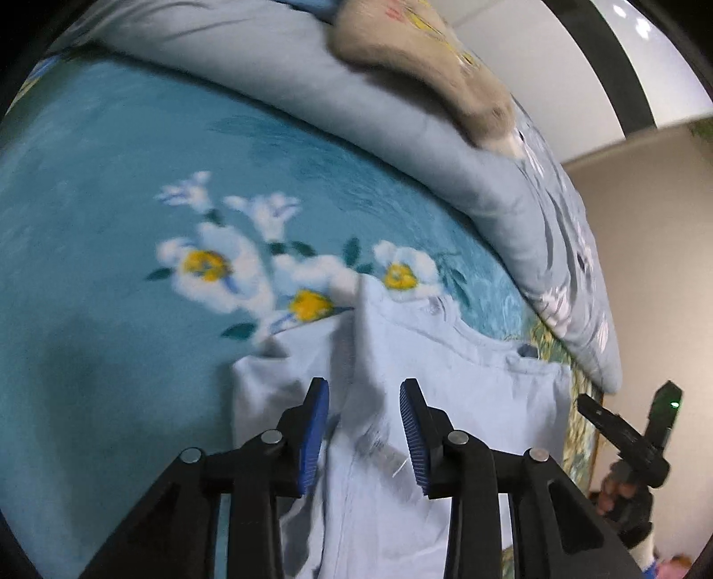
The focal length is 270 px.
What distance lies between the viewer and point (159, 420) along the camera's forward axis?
97mm

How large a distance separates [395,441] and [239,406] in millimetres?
88

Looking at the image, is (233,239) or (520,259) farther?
(520,259)

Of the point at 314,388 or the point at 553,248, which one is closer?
the point at 314,388

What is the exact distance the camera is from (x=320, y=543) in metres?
0.11

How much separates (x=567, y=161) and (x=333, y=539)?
1.93 metres

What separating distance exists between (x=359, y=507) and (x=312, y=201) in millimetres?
192

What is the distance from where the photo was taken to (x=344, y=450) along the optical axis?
5.21 inches

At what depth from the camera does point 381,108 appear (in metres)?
0.17

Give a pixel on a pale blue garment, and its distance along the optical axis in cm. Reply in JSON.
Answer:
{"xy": [468, 379], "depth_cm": 21.0}

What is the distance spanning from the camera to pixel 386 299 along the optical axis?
0.18m

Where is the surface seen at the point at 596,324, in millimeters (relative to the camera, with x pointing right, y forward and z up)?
(483, 408, -25)

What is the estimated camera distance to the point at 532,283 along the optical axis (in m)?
0.30

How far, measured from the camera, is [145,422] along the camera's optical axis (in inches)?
3.65

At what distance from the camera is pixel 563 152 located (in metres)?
1.08

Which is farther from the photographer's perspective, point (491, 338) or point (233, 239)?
point (491, 338)

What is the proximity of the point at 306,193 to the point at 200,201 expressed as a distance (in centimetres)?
6.9

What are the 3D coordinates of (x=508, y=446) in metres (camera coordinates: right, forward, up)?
(0.149, 0.225, -0.135)

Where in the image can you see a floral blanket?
(112, 187)
